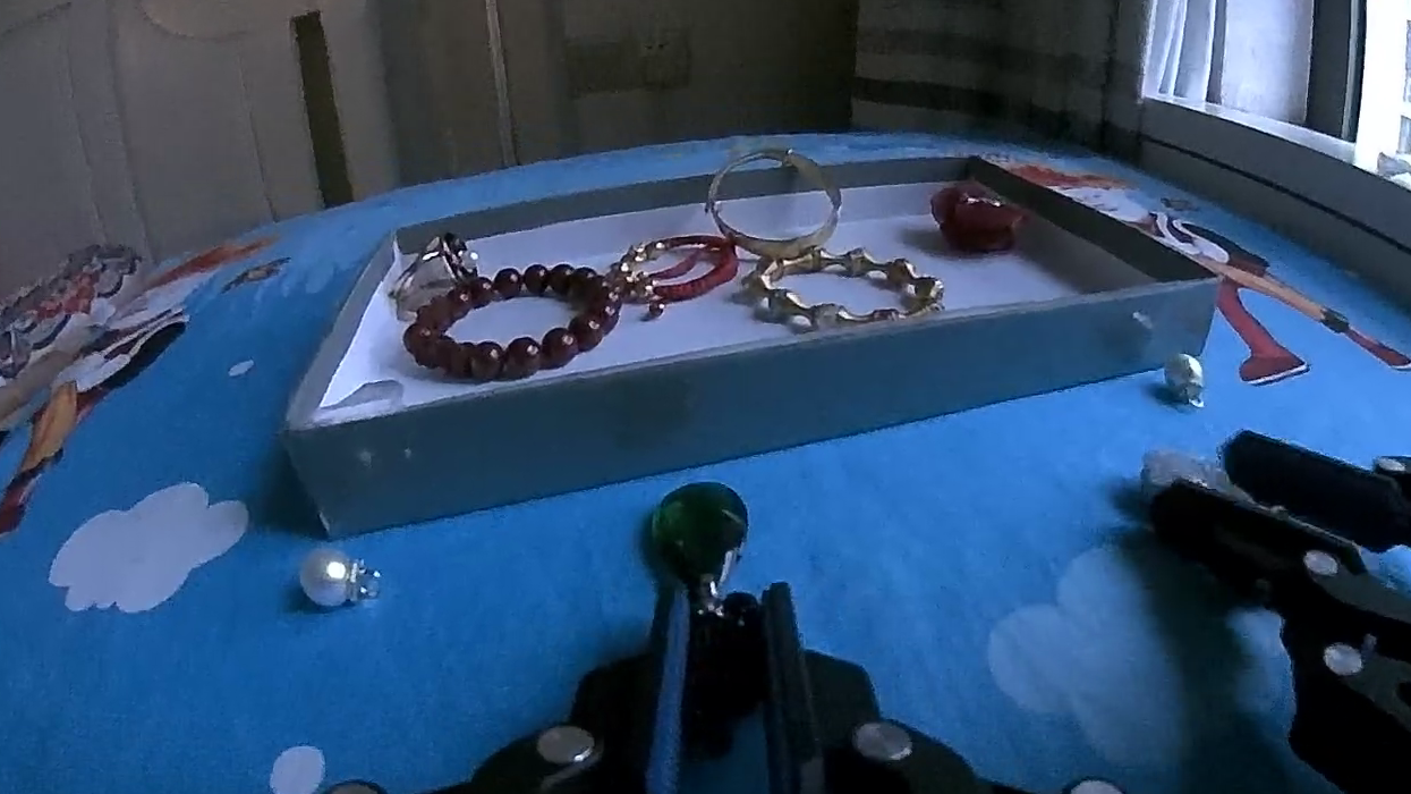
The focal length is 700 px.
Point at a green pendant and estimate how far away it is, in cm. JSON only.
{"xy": [699, 517], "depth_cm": 15.1}
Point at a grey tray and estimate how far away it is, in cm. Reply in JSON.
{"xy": [728, 404], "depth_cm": 16.9}
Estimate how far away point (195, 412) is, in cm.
22.2
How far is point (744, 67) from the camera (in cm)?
93.2
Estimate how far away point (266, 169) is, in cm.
79.4
